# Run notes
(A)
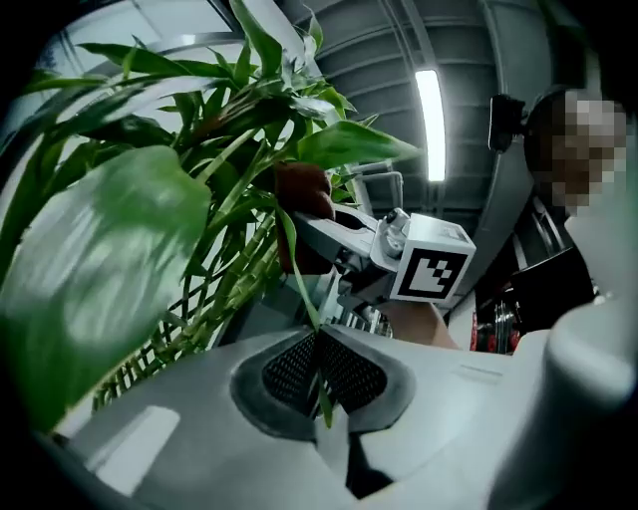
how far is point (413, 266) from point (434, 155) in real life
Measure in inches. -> Approx. 72.8 in.
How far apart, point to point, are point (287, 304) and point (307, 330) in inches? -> Approx. 39.4 in.
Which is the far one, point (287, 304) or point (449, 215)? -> Point (449, 215).
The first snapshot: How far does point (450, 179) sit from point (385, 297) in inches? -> Approx. 90.4 in.
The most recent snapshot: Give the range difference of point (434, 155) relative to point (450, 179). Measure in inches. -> Approx. -10.9 in.
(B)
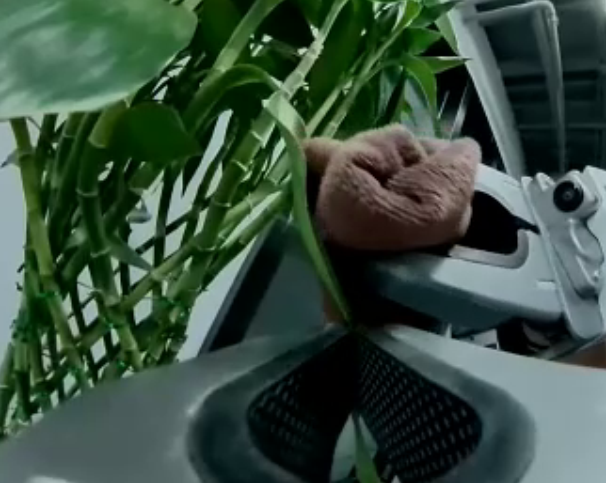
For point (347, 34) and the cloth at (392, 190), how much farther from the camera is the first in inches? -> Approx. 7.1 in.
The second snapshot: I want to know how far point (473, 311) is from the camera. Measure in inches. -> Approx. 4.4 in.
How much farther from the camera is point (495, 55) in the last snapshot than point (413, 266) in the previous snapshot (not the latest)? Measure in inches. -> 57.4 in.
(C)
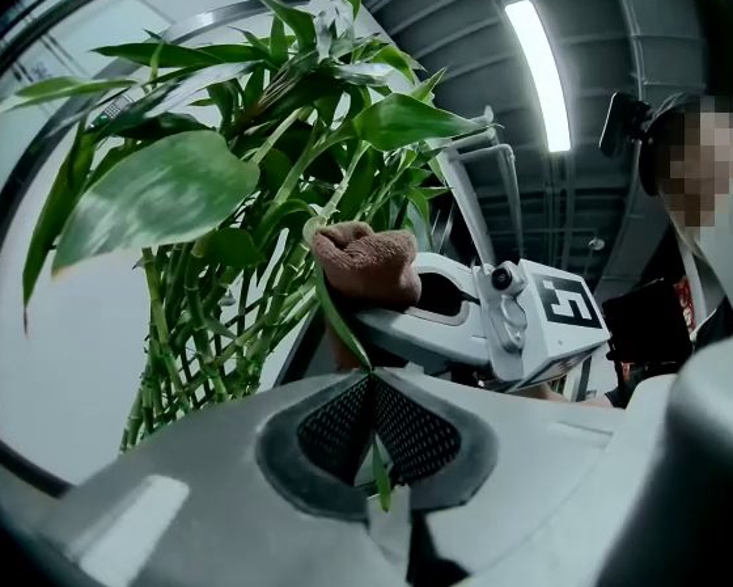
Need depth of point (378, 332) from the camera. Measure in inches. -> Approx. 4.8 in.
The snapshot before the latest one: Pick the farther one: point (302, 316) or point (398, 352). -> Point (302, 316).
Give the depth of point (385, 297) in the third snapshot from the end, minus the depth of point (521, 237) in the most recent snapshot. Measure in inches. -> -69.9 in.
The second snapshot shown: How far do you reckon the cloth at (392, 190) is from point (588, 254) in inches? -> Approx. 5.0 in.
